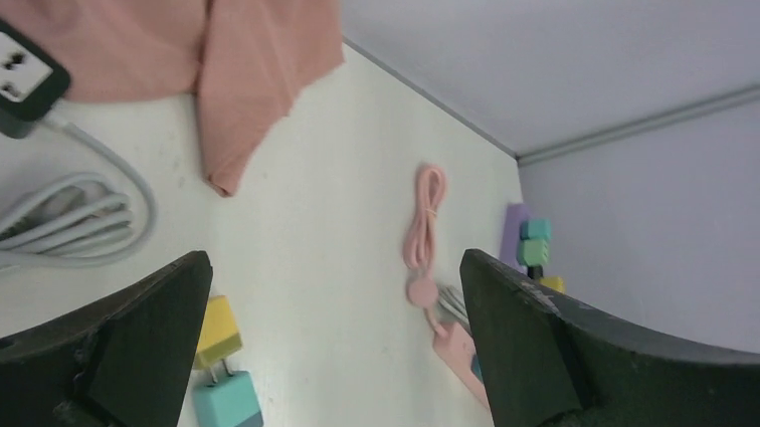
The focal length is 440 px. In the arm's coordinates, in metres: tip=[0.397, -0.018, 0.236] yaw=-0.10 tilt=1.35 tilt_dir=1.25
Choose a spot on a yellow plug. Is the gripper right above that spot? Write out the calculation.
Yellow plug: at (219, 344)
Spot straight below the gripper: (110, 315)
Offset right in the picture ≈ 0.075 m
Offset up in the picture ≈ -0.017 m
Picture right, in the arm's axes = (cos(yaw), sin(yaw)) = (cos(-0.10), sin(-0.10)) = (0.995, -0.100)
Picture up, in the arm's axes = (-sin(yaw), cos(yaw)) = (0.100, 0.995)
Move = offset right × picture right + offset up × picture up = 0.075 × (0.995, -0.100) + (-0.017) × (0.100, 0.995) = (0.073, -0.024) m
New position = tip + move = (0.397, -0.018) + (0.073, -0.024) = (0.470, -0.042) m
Distance to move = √(0.073² + (-0.024)²) = 0.077 m
Lined up (within 0.02 m)? 0.077 ≥ 0.02, so no
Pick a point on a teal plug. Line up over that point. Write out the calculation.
Teal plug: at (228, 412)
Spot straight below the gripper: (110, 315)
Offset right in the picture ≈ 0.087 m
Offset up in the picture ≈ -0.065 m
Picture right, in the arm's axes = (cos(yaw), sin(yaw)) = (cos(-0.10), sin(-0.10)) = (0.995, -0.100)
Picture up, in the arm's axes = (-sin(yaw), cos(yaw)) = (0.100, 0.995)
Move = offset right × picture right + offset up × picture up = 0.087 × (0.995, -0.100) + (-0.065) × (0.100, 0.995) = (0.080, -0.073) m
New position = tip + move = (0.397, -0.018) + (0.080, -0.073) = (0.477, -0.091) m
Distance to move = √(0.080² + (-0.073)²) = 0.108 m
Lined up before moving (within 0.02 m)? 0.108 ≥ 0.02, so no
